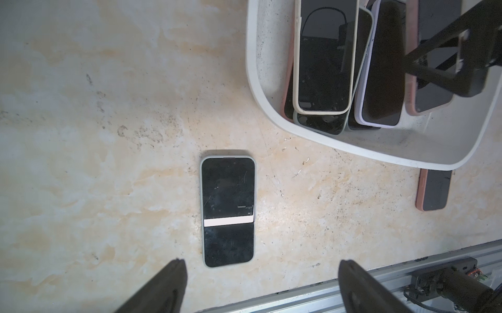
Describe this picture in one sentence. Several phones sit in a white bin on a beige mottled surface, with other phones lying outside it and dark gripper fingers showing at the bottom edge.
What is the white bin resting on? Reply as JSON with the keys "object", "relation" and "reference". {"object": "white bin", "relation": "on", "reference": "beige mottled surface"}
Is the object at pixel [228, 209] small enough across to fit a 10 centimetres opening? Write 1 for yes and 0 for no. 1
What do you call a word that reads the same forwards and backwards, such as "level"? It is called a palindrome.
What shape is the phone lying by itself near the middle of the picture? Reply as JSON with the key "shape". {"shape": "rectangle with rounded corners"}
